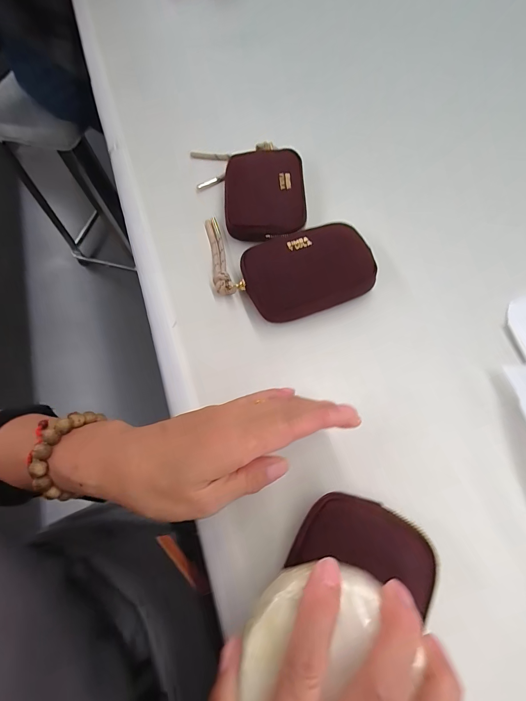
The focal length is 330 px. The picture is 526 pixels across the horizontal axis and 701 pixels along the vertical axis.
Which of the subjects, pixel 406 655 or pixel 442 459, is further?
pixel 442 459

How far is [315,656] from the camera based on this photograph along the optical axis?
14.9 centimetres

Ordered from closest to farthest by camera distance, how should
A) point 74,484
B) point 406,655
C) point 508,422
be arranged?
point 406,655, point 74,484, point 508,422

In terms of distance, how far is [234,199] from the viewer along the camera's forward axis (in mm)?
335

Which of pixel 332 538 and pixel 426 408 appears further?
pixel 426 408

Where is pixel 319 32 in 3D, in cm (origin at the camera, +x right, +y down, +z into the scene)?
(11.4, -64.9, 67.0)

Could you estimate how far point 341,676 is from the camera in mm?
157

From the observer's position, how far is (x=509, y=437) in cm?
24.5

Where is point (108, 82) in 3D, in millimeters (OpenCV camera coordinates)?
(-196, -341, 418)

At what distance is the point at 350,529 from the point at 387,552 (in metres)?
0.024

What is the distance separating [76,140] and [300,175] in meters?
0.749

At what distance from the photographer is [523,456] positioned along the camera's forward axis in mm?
239

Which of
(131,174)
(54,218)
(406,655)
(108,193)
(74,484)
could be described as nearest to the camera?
(406,655)

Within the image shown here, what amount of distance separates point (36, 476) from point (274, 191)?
0.993 ft

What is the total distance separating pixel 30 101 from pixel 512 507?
3.650ft

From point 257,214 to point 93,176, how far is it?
0.881 metres

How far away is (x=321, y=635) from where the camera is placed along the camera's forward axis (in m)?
0.153

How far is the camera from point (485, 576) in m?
0.222

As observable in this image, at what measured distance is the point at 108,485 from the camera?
192mm

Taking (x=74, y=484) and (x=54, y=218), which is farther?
(x=54, y=218)

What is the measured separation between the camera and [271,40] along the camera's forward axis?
1.932 feet

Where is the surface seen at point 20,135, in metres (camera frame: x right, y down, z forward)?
(-0.576, -0.512, 0.780)

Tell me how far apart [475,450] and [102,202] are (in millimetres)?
1061
